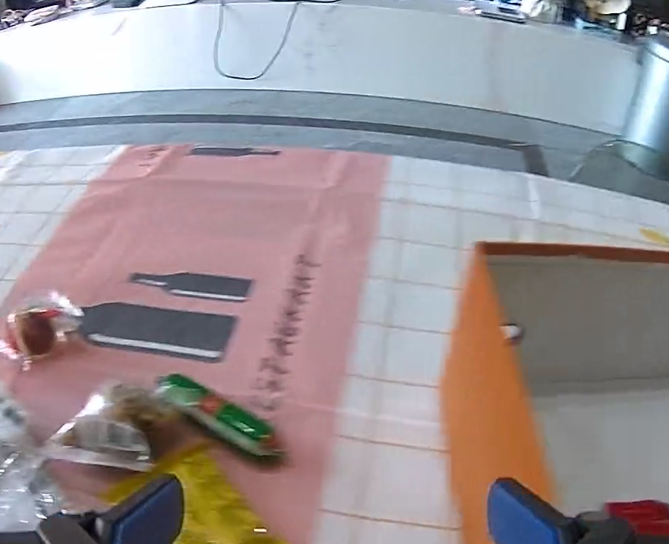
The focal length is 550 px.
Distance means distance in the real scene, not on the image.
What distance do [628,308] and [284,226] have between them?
288 mm

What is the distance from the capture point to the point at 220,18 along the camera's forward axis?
1.601 m

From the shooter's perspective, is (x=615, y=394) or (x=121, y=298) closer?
(x=615, y=394)

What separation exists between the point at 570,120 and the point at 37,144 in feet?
5.597

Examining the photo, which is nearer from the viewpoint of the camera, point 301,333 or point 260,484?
point 260,484

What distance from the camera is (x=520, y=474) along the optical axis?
190 millimetres

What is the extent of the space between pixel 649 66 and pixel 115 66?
1704 mm

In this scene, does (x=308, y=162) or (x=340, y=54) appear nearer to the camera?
(x=308, y=162)

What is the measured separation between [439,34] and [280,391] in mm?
1503

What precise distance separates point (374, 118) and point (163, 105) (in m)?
0.681

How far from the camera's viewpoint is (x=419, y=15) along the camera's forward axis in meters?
1.532

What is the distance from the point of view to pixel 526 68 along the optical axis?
157.5 cm

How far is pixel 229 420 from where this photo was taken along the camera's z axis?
0.304 m

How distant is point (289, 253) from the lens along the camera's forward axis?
0.450 meters

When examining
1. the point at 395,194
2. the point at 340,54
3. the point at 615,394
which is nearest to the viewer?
the point at 615,394

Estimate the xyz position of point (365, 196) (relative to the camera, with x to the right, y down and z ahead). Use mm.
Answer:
(29, -71, 513)

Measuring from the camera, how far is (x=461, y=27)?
153.6cm

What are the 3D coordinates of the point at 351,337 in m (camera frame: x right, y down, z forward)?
(0.012, 0.046, 0.382)

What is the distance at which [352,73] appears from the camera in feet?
5.506

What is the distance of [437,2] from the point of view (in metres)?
1.626

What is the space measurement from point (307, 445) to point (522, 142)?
1.434 meters

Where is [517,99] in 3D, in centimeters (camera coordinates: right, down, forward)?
(57.5, -56.7, 164.4)

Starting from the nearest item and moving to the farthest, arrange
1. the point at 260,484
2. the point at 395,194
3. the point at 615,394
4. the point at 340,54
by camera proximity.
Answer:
the point at 260,484 → the point at 615,394 → the point at 395,194 → the point at 340,54
